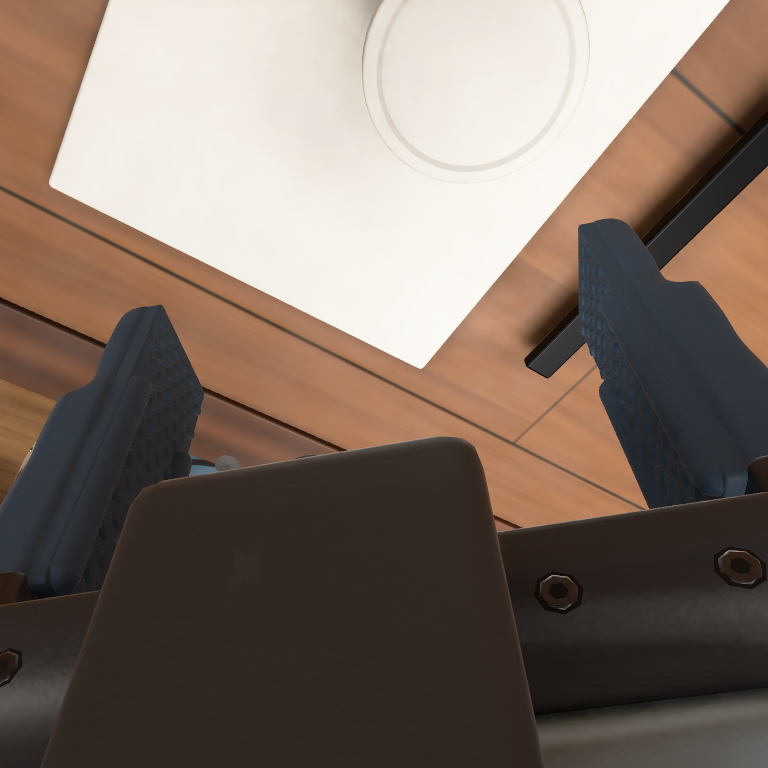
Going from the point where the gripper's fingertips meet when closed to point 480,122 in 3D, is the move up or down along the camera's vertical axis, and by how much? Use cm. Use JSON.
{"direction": "up", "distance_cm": 8.1}

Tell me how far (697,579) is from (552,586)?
14 millimetres

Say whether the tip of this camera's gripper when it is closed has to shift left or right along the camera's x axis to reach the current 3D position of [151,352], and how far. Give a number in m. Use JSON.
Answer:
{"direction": "left", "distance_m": 0.048}

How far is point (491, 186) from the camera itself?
0.355m

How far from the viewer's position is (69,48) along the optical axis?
1.028 feet

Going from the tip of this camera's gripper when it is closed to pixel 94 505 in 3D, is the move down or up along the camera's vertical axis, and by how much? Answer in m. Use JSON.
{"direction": "down", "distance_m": 0.036}

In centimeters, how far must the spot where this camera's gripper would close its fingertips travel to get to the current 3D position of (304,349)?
27.6

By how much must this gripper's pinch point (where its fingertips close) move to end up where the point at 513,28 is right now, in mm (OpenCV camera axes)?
(46, -105, 69)

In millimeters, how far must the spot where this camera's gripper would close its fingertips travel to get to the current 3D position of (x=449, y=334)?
263

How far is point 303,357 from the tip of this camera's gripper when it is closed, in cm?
28.0

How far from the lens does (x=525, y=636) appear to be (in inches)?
2.52

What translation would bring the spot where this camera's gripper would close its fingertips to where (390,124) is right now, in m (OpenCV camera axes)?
(0.004, -0.079, 0.086)

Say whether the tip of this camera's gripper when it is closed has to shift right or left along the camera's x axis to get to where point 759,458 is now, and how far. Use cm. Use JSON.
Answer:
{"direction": "right", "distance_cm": 5.0}

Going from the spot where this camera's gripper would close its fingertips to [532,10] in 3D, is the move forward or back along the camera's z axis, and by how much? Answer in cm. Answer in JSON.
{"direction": "forward", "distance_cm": 6.5}

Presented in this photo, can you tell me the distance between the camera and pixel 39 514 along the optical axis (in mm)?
104

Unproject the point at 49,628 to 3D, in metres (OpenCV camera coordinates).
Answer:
(-0.038, 0.028, 0.076)

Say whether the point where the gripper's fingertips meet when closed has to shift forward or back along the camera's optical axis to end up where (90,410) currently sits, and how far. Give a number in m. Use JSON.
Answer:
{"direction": "back", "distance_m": 0.034}

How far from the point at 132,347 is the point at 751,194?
36.2 centimetres

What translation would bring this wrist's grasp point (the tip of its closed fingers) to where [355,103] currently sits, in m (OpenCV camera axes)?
(-0.012, -0.122, 0.169)

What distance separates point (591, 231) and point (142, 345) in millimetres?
98
